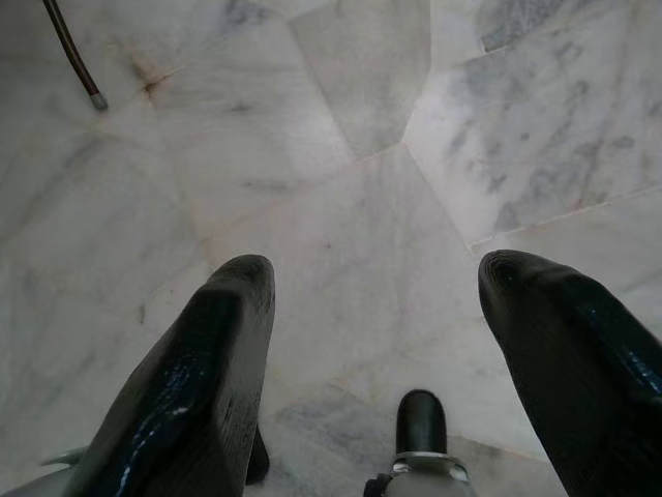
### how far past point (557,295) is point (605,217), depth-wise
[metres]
0.588 metres

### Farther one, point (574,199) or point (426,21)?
point (426,21)

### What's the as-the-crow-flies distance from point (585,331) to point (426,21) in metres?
0.850 metres

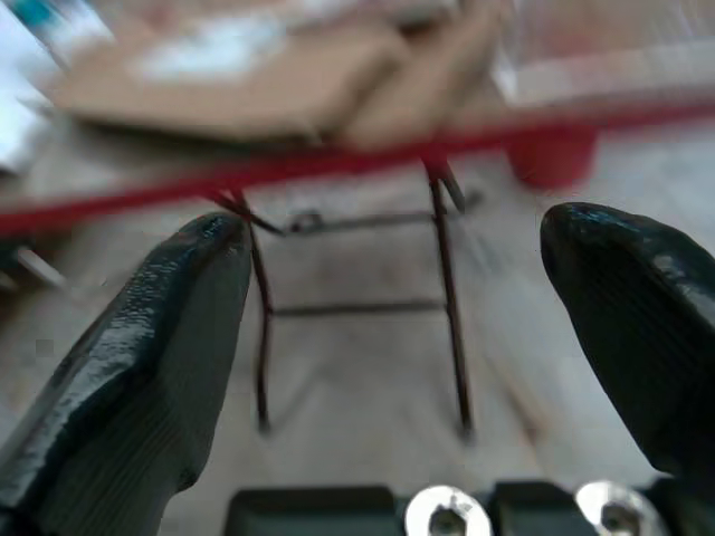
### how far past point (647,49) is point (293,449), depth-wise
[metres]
0.710 metres

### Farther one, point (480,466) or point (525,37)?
point (480,466)

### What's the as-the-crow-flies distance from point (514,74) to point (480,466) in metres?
0.742 metres

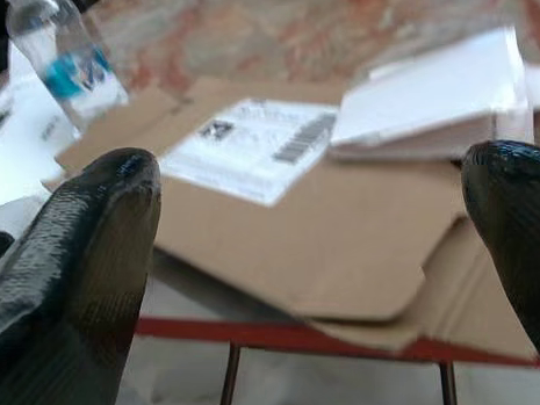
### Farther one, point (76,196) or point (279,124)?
point (279,124)

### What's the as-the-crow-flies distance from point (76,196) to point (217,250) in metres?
0.137 metres

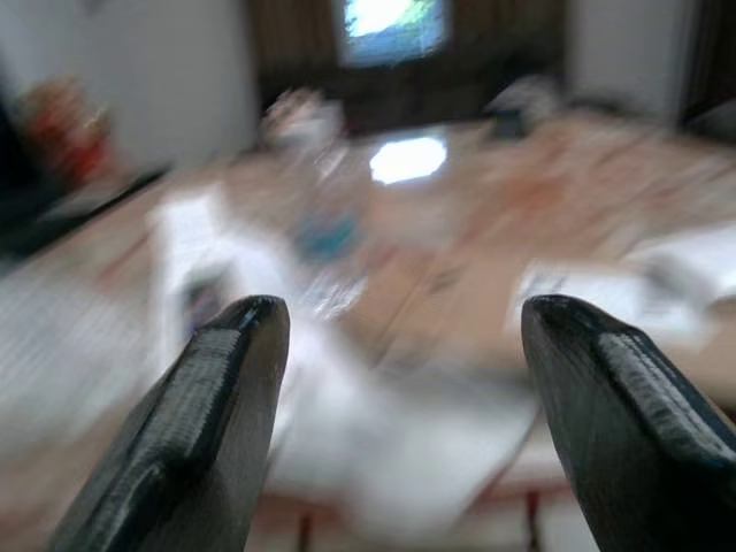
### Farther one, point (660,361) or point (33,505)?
point (33,505)

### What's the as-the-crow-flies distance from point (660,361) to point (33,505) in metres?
0.271 metres

